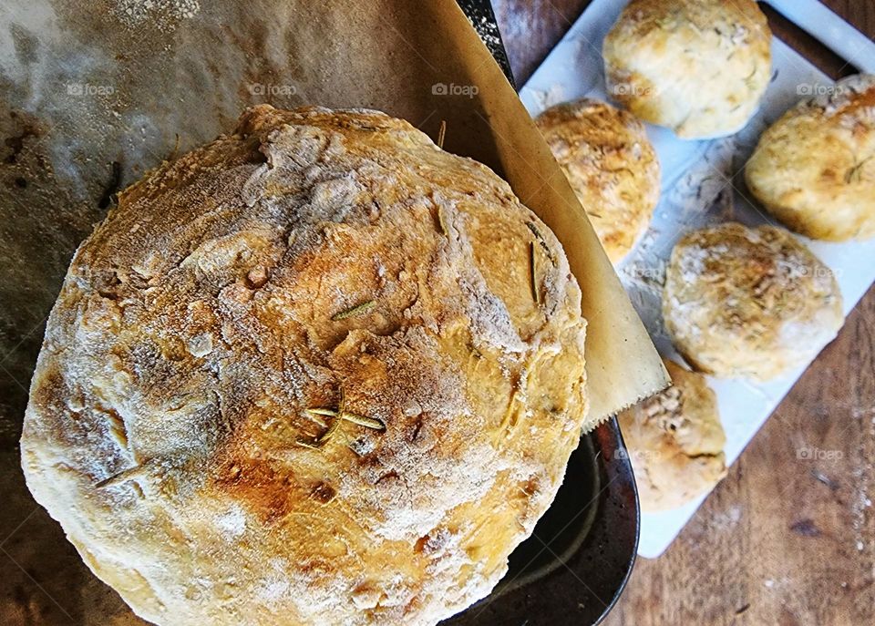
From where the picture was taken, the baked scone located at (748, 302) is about 50.7 centimetres away.
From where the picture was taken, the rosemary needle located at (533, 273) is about 36.6 centimetres away.
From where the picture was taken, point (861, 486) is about 55.7 centimetres away.
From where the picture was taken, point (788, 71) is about 54.5 centimetres away.
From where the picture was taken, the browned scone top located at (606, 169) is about 50.5 centimetres away.
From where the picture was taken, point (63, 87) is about 42.9 centimetres away.
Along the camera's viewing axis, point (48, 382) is 35.3 centimetres out.
